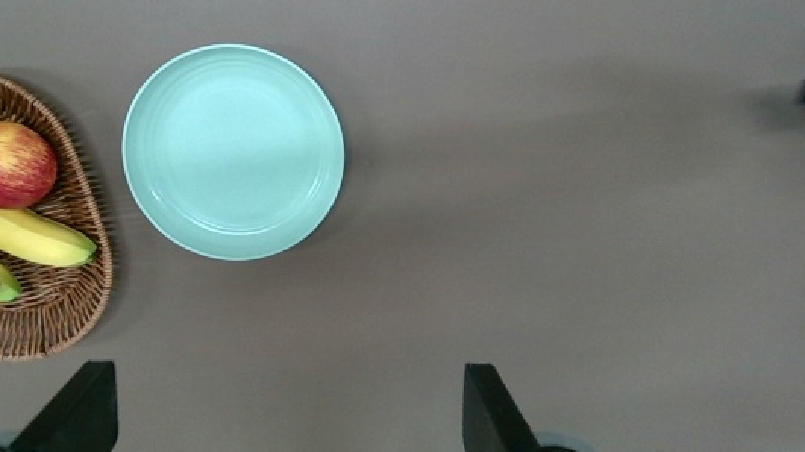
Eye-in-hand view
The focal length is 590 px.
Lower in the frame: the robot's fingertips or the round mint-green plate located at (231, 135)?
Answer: the robot's fingertips
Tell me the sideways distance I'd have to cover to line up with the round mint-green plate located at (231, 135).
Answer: left: 81 mm
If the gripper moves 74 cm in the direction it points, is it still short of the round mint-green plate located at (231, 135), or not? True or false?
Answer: false
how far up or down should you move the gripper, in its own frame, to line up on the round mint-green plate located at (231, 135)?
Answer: up: 45 mm
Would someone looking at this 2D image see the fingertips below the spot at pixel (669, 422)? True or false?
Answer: false
